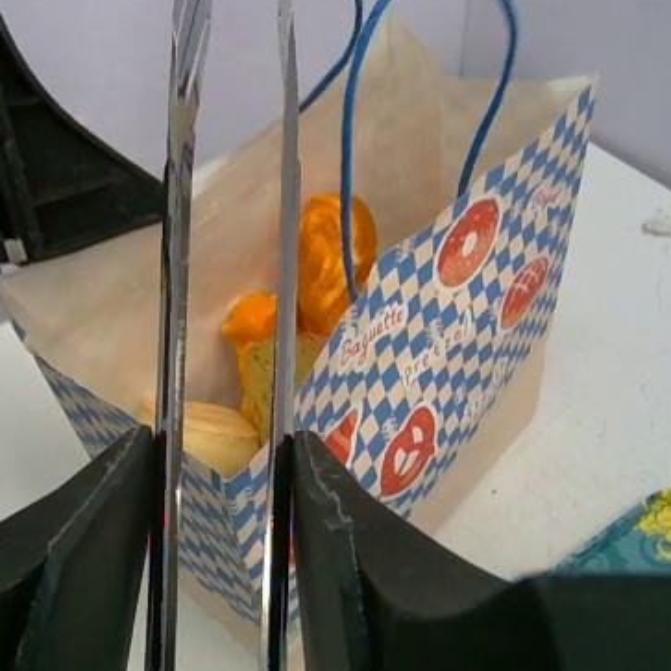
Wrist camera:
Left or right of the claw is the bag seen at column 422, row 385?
right
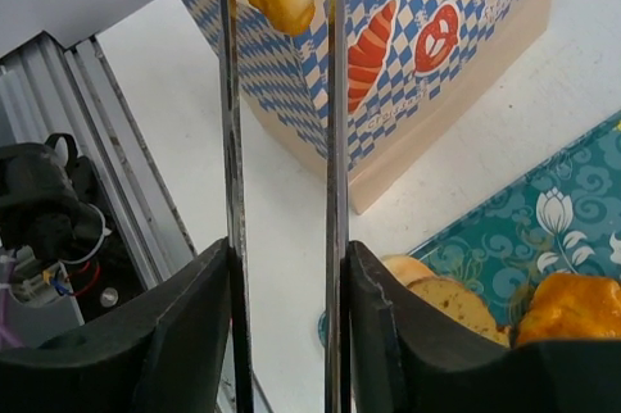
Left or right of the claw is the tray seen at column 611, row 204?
right
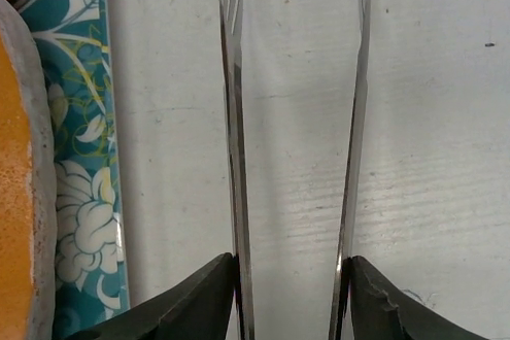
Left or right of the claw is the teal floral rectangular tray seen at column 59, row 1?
left
